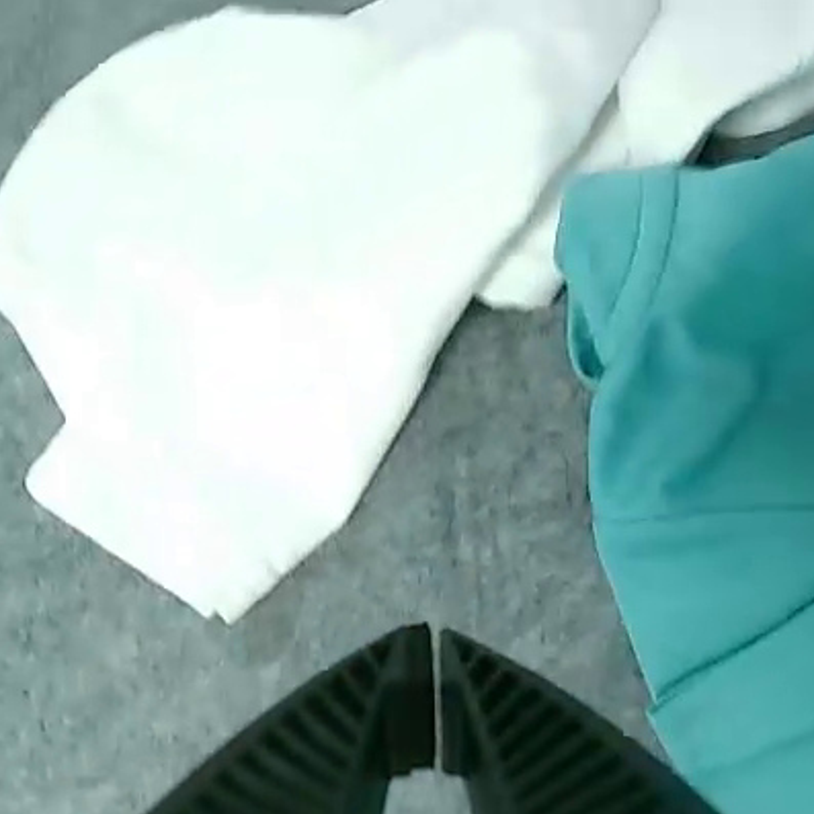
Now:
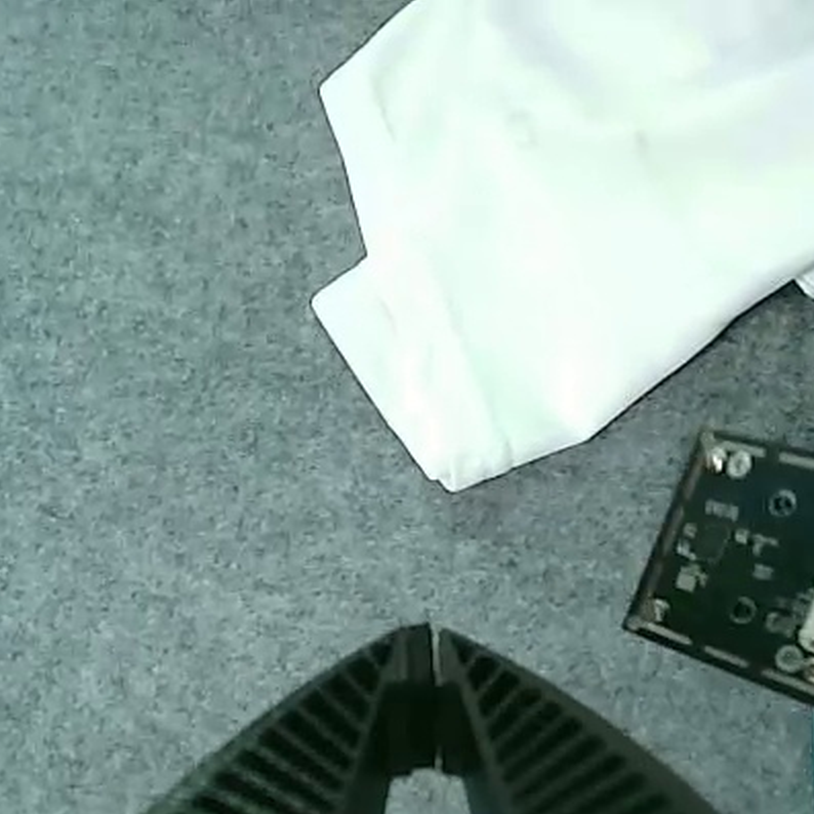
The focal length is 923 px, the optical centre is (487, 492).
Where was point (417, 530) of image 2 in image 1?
[215, 670]
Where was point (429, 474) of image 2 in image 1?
[204, 613]
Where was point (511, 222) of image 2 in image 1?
[190, 335]
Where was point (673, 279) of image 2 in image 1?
[362, 338]
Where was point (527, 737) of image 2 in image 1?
on the gripper
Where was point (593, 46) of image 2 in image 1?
[202, 137]
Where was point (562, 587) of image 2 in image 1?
hidden
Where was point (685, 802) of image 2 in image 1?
on the gripper
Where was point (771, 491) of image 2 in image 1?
moved
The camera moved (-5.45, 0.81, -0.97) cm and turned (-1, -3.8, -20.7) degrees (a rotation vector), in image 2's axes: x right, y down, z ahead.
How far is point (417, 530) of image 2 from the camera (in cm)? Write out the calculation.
Same point in image 1: (215, 670)
Lens distortion: small
With the camera's turn undone = (215, 670) rotated by (1, 3.8, 20.7) degrees = (238, 556)
Shift in x = 238 − 417 = -179 px
Pixels from centre = 238 − 487 = -249 px
Depth = (focal length × move right − pixels from centre × move ahead) / shift = (923 × (-5.45) − (-249) × (-0.97)) / (-179) = (-5030.35 − 241.53) / (-179) = -5271.88 / (-179) = 29.5 cm
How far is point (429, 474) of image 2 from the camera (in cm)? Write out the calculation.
Same point in image 1: (204, 613)
Lens distortion: small
With the camera's turn undone = (204, 613) rotated by (1, 3.8, 20.7) degrees = (248, 500)
Shift in x = 248 − 429 = -181 px
Pixels from centre = 248 − 487 = -239 px
Depth = (focal length × move right − pixels from centre × move ahead) / shift = (923 × (-5.45) − (-239) × (-0.97)) / (-181) = (-5030.35 − 231.83) / (-181) = -5262.18 / (-181) = 29.1 cm
